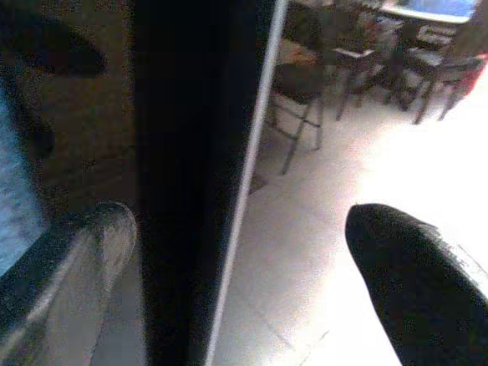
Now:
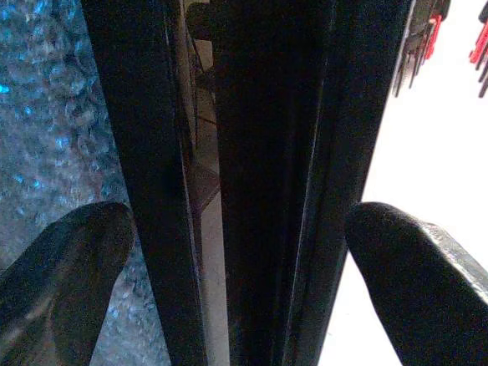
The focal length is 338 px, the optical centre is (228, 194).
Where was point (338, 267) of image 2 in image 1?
[197, 266]
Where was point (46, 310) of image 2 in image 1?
on the gripper
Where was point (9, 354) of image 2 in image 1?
on the gripper
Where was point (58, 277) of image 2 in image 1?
on the gripper
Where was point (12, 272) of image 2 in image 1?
on the gripper
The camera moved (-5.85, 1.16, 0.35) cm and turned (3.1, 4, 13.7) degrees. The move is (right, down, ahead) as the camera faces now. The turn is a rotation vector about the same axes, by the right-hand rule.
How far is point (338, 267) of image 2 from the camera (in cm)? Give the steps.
Match in image 1: (197, 266)
Lens distortion: small
With the camera's turn undone = (197, 266) rotated by (-3.1, -4, -13.7) degrees = (193, 294)
Shift in x = 193 − 338 = -145 px
Pixels from centre = 193 − 228 = -35 px
Depth = (focal length × move right − pixels from centre × move ahead) ÷ shift = (338 × (-5.85) − (-35) × 0.35) ÷ (-145) = (-1977.3 − (-12.25)) ÷ (-145) = -1965.05 ÷ (-145) = 13.6 cm
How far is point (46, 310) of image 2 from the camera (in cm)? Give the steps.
Match in image 1: it moves with the camera, so can't triangulate
Depth ≈ 5.7 cm
